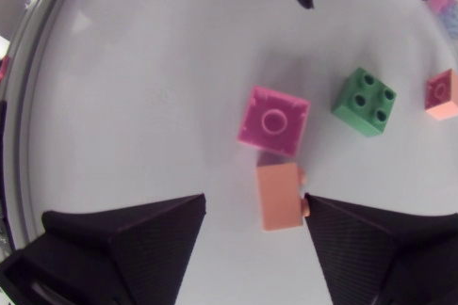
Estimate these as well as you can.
From the image, the width of the magenta brick at x=272, y=125 is estimated at 0.031 m.
The real width of the orange brick at x=281, y=178 is roughly 0.018 m.
The green brick at x=363, y=106 is at a depth of 0.110 m.
